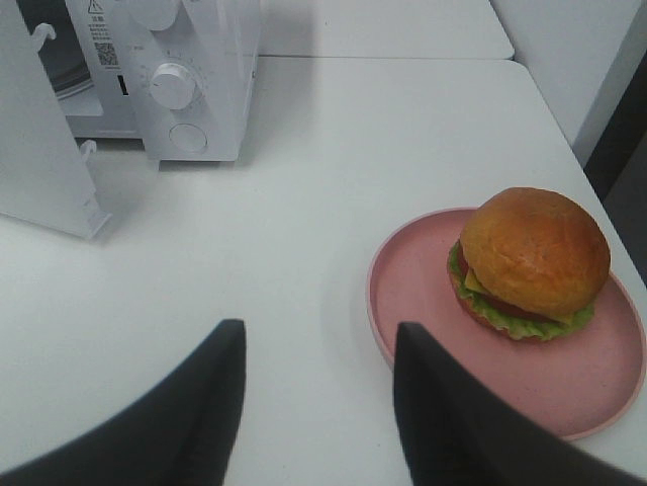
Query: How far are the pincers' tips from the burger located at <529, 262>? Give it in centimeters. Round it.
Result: 26 centimeters.
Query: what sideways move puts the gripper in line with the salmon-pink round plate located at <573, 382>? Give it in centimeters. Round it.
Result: 18 centimeters to the right.
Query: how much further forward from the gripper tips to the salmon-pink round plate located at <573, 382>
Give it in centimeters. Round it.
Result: 20 centimeters.
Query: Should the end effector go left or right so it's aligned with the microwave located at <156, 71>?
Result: Left.
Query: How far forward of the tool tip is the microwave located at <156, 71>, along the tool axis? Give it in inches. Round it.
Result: 14 inches.
